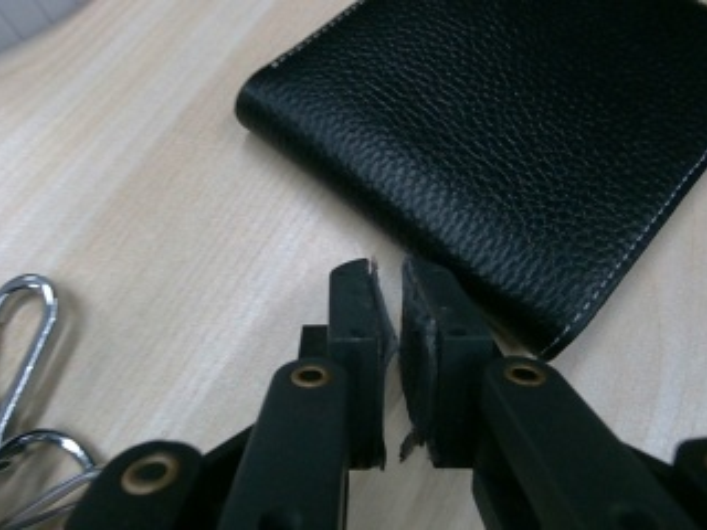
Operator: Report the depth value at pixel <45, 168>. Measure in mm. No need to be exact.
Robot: Approx. 132 mm
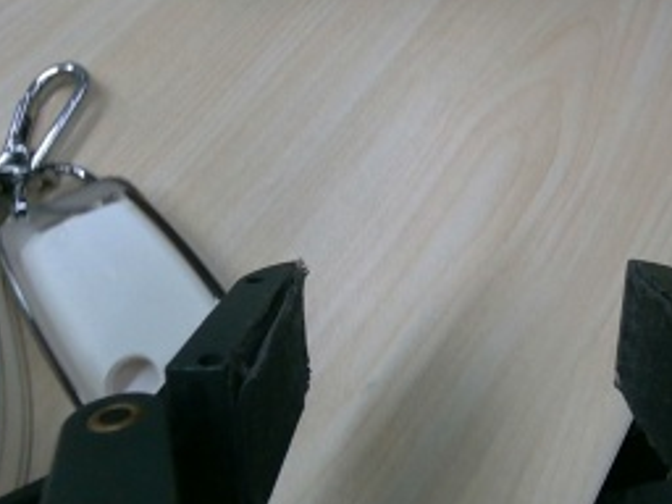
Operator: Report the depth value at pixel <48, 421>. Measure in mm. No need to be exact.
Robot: Approx. 149 mm
